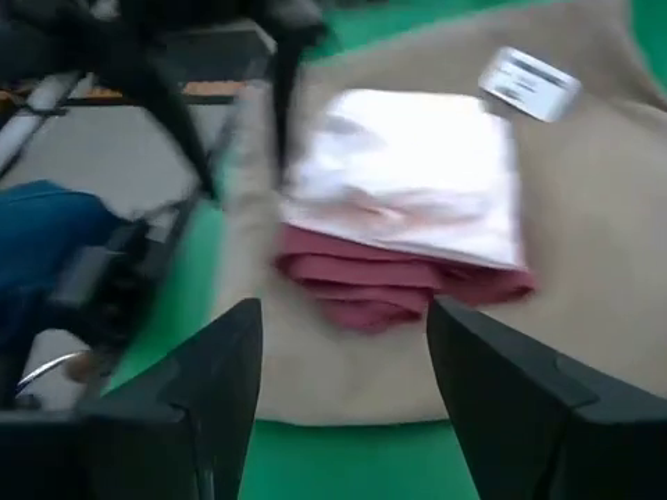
Operator: Depth of the tan garment near (634, 250) from the viewer, in cm? Use a full sentence.
Robot: The tan garment near (634, 250) appears at a camera distance of 25.0 cm.
Operator: Relative to the camera, is point (364, 436) nearer than point (227, 247)?
Robot: Yes.
Operator: What depth does the camera see point (271, 403) at, in cm? Use a full sentence.
Robot: The distance between the lens and point (271, 403) is 23.1 cm.
Operator: depth of point (367, 288)
(Unit: cm) Use a full sentence.
Robot: The depth of point (367, 288) is 23.6 cm.
Operator: Please determine whether point (214, 447) is closer to the camera than point (100, 177).
Robot: Yes.
Operator: Point (471, 404) is how far from the camera, in cm? Use a full sentence.
Robot: The depth of point (471, 404) is 8.6 cm.
Operator: I'd like to know the distance between the tan garment near (634, 250) and point (471, 404). (Unit: cm) Use a full sentence.
Robot: Taking depth into account, the tan garment near (634, 250) and point (471, 404) are 21.4 cm apart.
Operator: How far off is point (367, 288) from point (100, 177), in cm? Use a full sentence.
Robot: From point (100, 177) to point (367, 288) it is 168.6 cm.
